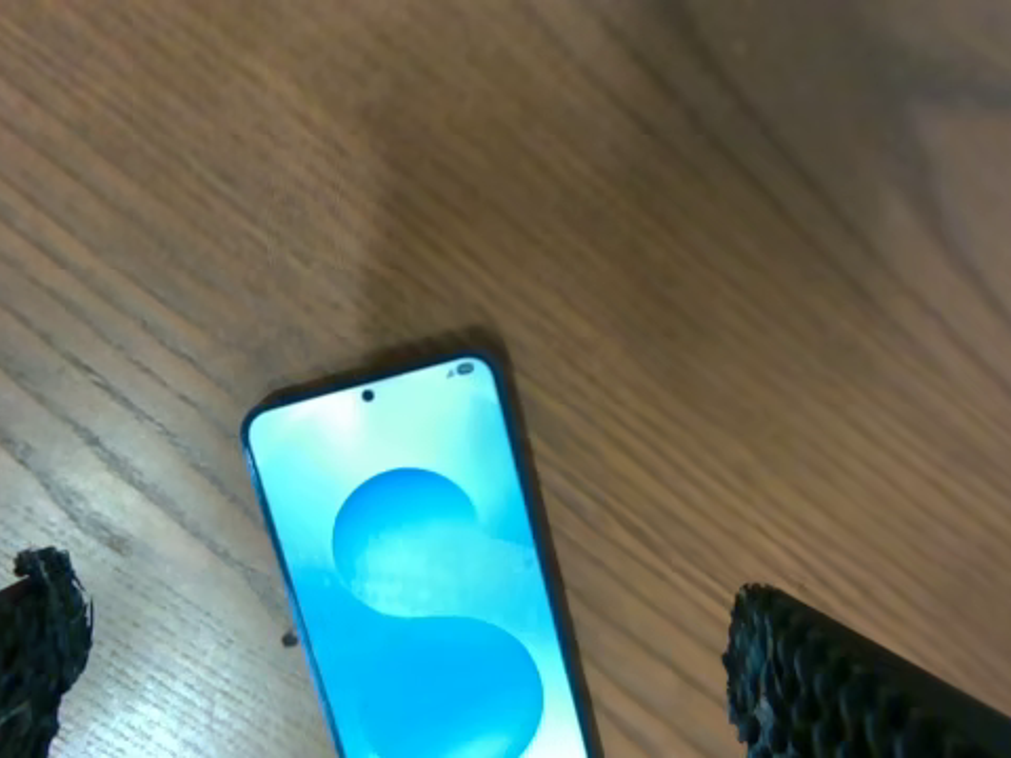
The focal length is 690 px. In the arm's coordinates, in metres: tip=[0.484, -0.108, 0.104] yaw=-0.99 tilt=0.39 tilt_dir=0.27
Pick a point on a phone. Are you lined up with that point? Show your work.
Phone: pixel (394, 483)
Spot straight below the gripper: (359, 465)
Gap right in the image ~ 0.011 m
Gap up in the image ~ -0.006 m
Image right, in the arm's axes = (cos(yaw), sin(yaw)) = (cos(-0.99), sin(-0.99)) = (0.549, -0.836)
Image up, in the arm's axes = (-sin(yaw), cos(yaw)) = (0.836, 0.549)
Move = gap right * image right + gap up * image up = 0.011 * (0.549, -0.836) + (-0.006) * (0.836, 0.549) = (0.001, -0.012) m
New position = tip + move = (0.484, -0.108) + (0.001, -0.012) = (0.485, -0.120) m
Length of the move = sqrt(0.001**2 + (-0.012)**2) = 0.012 m
Lined up (within 0.02 m)? 0.012 < 0.02, so yes
